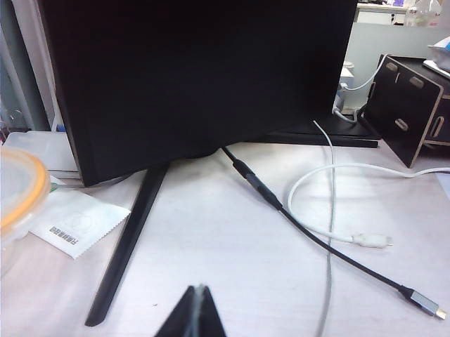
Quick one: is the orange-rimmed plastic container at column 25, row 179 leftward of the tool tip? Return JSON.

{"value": true}

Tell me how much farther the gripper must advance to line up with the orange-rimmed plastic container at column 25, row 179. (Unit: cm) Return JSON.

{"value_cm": 15.7}

